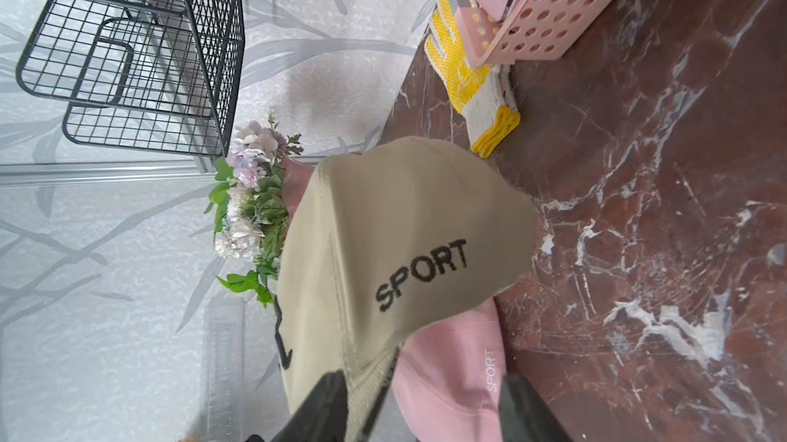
Q1. How far would the fingers have to move in a straight line to touch the baseball cap @ x=412, y=230?
A1. 2.0 inches

